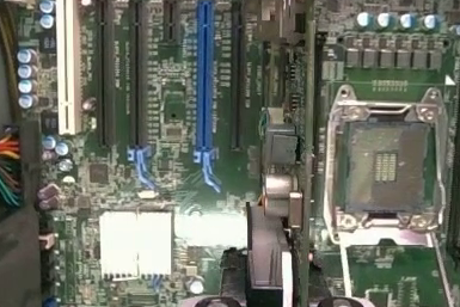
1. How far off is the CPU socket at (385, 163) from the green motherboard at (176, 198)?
~13.4 centimetres
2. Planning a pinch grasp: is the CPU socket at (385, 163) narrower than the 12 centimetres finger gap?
yes
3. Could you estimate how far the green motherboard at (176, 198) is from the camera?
~29.8 centimetres
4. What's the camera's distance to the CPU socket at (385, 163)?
~29.8 centimetres
